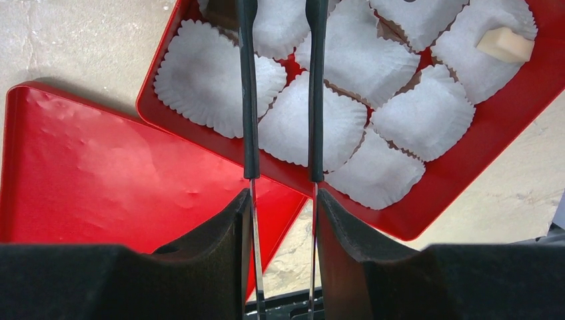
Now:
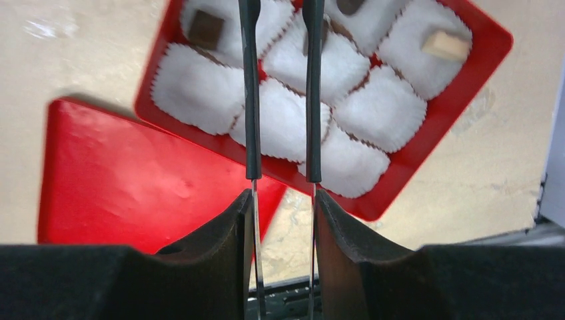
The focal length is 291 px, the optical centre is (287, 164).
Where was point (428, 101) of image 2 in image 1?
[475, 105]
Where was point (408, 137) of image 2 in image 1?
[447, 145]
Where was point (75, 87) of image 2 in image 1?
[47, 70]
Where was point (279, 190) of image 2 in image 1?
[298, 201]
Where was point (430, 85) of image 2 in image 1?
[479, 87]
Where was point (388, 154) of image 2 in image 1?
[425, 163]
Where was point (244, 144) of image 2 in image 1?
[261, 147]
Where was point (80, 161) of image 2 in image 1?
[55, 163]
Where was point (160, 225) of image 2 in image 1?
[154, 239]
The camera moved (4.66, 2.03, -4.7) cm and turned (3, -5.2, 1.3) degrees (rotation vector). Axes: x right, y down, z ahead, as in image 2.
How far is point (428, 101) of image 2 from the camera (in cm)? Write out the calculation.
Match in image 1: (475, 105)
Lens distortion: small
Corrected for the turn = (475, 105) rotated by (-3, 5.2, -1.3) degrees = (511, 113)
Shift in x = 511 - 428 = 83 px
Pixels from centre = 511 - 287 = 224 px
Depth = (focal length × move right - pixels from centre × move ahead) / shift = (291 × 4.66 - 224 × (-4.7)) / 83 = (1356.06 - (-1052.8)) / 83 = 2408.86 / 83 = 29.0 cm
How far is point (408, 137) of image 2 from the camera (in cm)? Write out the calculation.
Match in image 1: (447, 145)
Lens distortion: small
Corrected for the turn = (447, 145) rotated by (-3, 5.2, -1.3) degrees = (483, 155)
Shift in x = 483 - 408 = 75 px
Pixels from centre = 483 - 287 = 196 px
Depth = (focal length × move right - pixels from centre × move ahead) / shift = (291 × 4.66 - 196 × (-4.7)) / 75 = (1356.06 - (-921.2)) / 75 = 2277.26 / 75 = 30.4 cm
